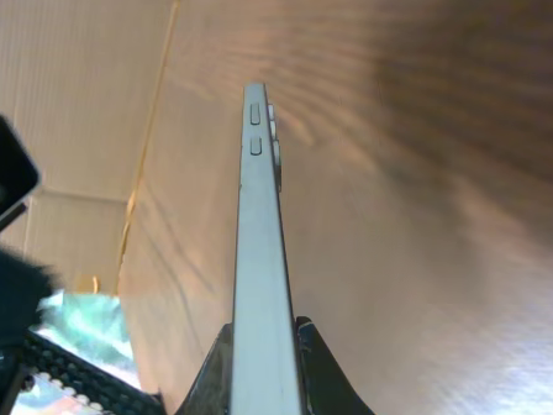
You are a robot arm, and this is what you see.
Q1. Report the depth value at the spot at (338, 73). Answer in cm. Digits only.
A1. 27.9

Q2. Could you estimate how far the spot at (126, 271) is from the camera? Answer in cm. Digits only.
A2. 76.6

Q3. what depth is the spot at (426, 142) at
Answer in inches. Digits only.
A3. 8.3

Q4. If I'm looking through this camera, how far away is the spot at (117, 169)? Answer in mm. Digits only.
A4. 741

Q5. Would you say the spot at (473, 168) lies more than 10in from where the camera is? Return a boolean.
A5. False

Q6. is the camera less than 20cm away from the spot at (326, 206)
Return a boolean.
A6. False

